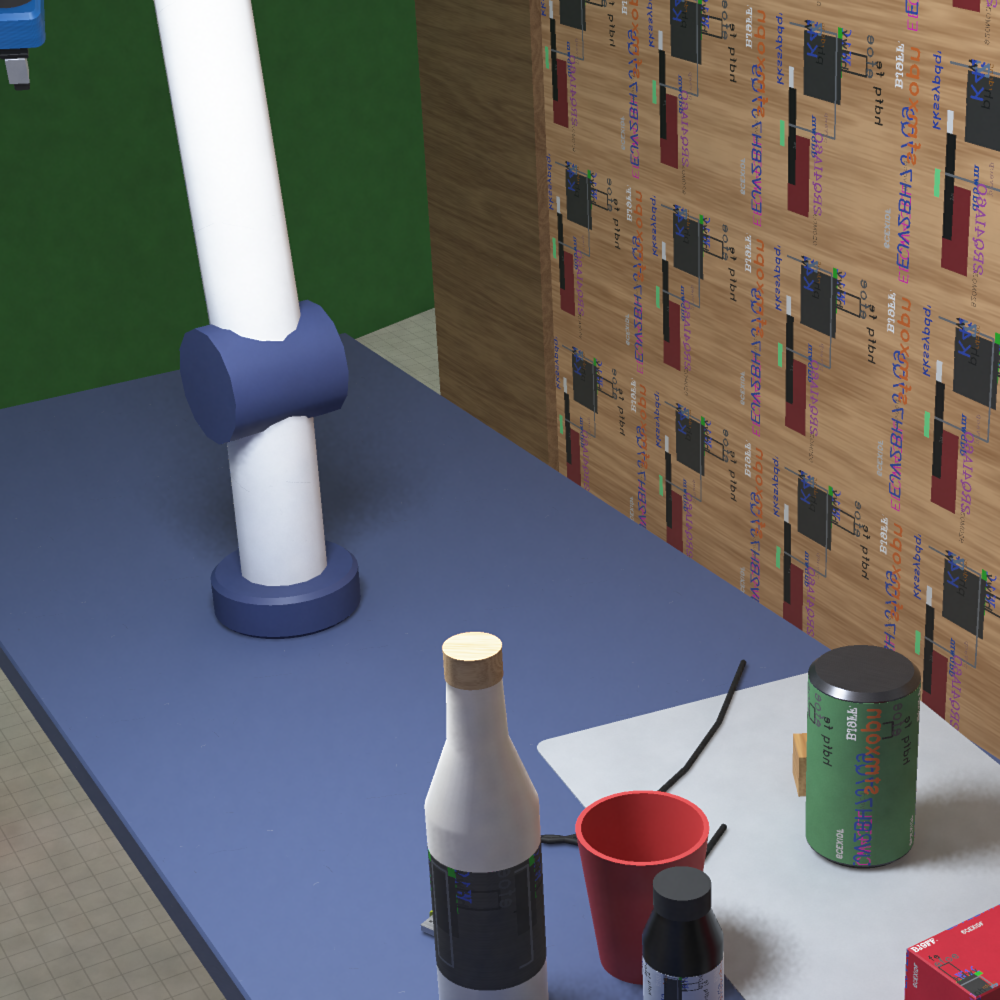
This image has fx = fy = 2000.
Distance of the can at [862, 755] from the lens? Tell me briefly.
Looks like 1.17 m.
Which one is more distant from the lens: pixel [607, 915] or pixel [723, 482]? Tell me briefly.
The farther one is pixel [723, 482].
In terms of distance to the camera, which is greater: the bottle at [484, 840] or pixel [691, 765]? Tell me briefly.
That's pixel [691, 765].
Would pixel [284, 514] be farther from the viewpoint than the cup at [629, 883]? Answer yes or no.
yes
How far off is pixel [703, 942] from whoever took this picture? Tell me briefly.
It's 1.02 m away.
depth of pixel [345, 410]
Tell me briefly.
It's 1.94 m away.
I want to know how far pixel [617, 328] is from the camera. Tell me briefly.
2.16 m, roughly.
